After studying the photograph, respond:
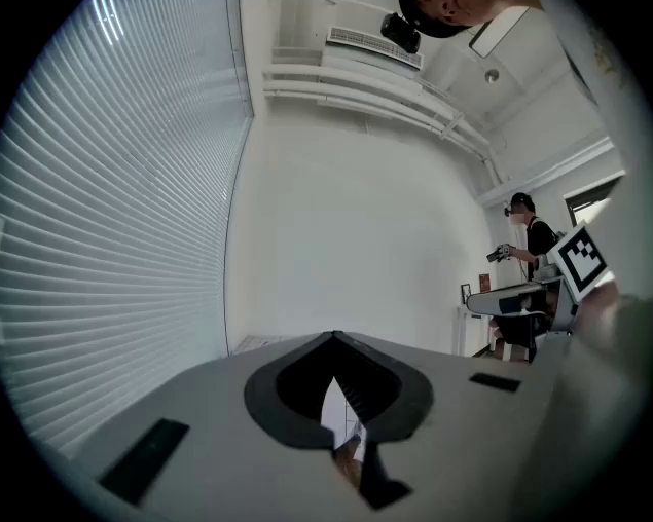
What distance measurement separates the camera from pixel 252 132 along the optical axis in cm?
89.8

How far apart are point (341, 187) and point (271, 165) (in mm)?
619

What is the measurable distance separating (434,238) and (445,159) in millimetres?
1282

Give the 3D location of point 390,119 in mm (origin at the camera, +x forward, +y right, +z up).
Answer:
(1453, 797, 1782)

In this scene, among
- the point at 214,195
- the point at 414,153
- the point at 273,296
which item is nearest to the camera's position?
the point at 214,195

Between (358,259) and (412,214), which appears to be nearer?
(358,259)

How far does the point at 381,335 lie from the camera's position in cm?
107.0

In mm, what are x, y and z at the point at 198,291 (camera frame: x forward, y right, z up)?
(528, -522, -126)

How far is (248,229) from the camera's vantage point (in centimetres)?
104.2

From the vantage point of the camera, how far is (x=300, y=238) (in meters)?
1.090

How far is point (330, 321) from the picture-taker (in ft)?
3.409

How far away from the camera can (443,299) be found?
3.924 ft

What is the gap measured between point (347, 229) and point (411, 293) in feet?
2.419

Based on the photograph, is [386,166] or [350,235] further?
[386,166]

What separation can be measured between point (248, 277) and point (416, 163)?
197.0 cm

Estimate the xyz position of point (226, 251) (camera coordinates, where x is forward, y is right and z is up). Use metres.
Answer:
(0.741, -0.528, 0.050)

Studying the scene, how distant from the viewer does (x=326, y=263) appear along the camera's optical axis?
1.093 metres

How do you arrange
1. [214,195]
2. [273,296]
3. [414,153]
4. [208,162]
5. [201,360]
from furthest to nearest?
[414,153] > [273,296] > [214,195] > [208,162] > [201,360]

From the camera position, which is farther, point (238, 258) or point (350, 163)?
point (350, 163)

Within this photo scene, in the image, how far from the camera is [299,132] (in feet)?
4.058

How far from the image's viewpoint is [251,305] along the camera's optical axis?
3.210ft

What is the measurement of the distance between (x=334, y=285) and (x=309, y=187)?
2.576 ft

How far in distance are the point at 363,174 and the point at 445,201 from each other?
38.43 inches
